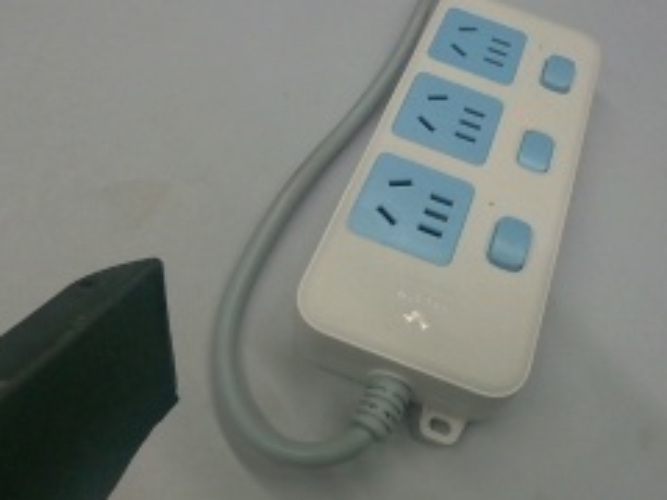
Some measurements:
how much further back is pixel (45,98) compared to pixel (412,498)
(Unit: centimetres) 6.5 cm
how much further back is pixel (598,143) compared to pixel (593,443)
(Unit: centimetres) 6.3 cm
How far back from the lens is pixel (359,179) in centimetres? 19.4 cm
